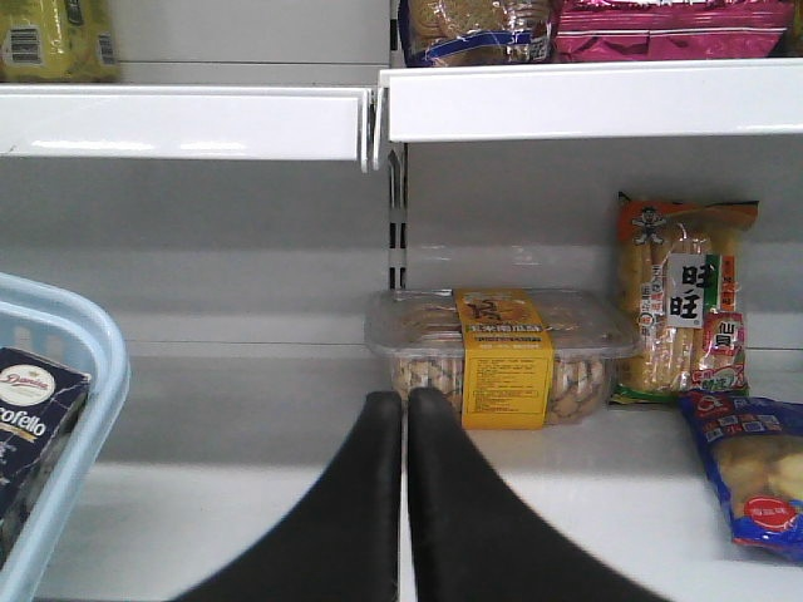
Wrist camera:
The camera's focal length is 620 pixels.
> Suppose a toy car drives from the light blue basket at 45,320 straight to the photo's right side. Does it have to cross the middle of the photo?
yes
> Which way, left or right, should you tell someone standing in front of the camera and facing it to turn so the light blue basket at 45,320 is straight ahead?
right
